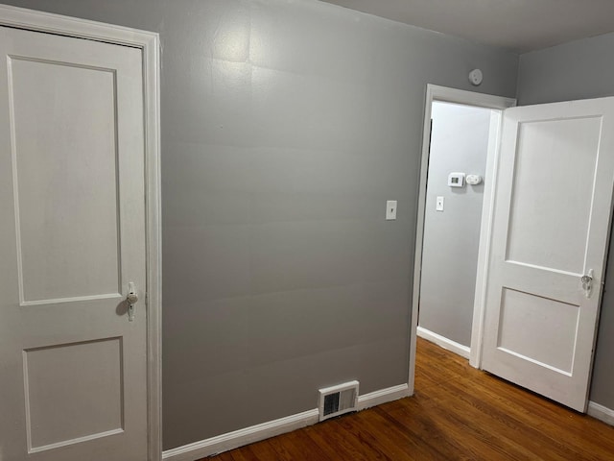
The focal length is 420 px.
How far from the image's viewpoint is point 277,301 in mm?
2289

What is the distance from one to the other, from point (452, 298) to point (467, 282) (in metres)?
0.22

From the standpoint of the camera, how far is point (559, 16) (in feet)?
7.56

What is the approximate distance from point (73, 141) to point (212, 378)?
51.1 inches

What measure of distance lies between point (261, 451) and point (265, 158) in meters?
1.55

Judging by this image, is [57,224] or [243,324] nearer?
[57,224]

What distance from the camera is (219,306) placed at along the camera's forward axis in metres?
2.12

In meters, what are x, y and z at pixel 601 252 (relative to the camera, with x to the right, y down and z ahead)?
(1.82, 0.13, 2.58)

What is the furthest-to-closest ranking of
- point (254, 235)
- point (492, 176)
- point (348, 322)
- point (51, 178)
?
point (492, 176) > point (348, 322) > point (254, 235) > point (51, 178)

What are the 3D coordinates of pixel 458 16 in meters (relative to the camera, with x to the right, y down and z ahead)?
(0.84, -1.19, 2.34)

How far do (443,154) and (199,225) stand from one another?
8.12ft

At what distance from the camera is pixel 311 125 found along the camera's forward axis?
2248 mm

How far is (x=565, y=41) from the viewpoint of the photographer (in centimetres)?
273

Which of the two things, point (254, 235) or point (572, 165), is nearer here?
point (254, 235)

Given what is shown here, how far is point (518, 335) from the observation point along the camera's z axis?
3.04 meters

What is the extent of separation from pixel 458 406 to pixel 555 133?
1913 millimetres

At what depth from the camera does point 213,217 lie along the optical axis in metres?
2.04

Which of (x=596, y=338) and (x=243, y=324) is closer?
(x=243, y=324)

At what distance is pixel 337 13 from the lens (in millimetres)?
2240

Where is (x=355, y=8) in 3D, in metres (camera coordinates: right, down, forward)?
(0.26, -1.19, 2.24)

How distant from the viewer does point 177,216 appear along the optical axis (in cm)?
196

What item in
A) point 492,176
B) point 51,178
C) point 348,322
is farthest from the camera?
point 492,176

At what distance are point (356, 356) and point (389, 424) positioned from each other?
439 millimetres
